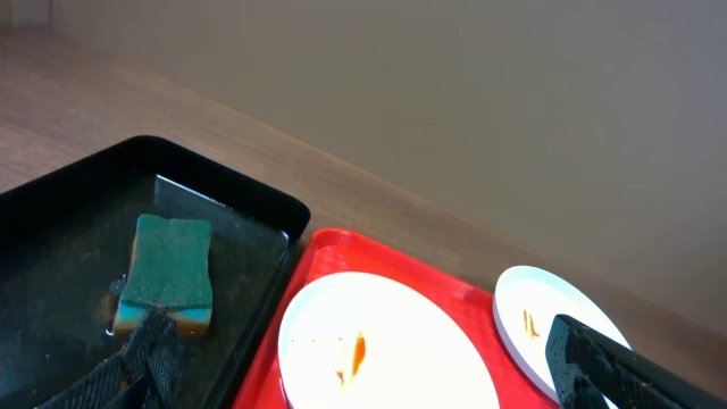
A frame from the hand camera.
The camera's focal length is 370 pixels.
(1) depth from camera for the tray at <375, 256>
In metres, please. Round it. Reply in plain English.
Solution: The tray at <375, 256> is at a depth of 0.43 metres.
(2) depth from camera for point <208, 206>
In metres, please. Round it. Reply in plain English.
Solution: Point <208, 206> is at a depth of 0.38 metres.
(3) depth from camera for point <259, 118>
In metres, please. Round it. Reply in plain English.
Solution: Point <259, 118> is at a depth of 0.61 metres.
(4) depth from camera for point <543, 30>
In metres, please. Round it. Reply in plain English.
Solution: Point <543, 30> is at a depth of 0.50 metres.
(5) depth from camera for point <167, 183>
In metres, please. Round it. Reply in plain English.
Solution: Point <167, 183> is at a depth of 0.38 metres.
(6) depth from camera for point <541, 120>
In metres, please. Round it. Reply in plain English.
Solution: Point <541, 120> is at a depth of 0.56 metres.
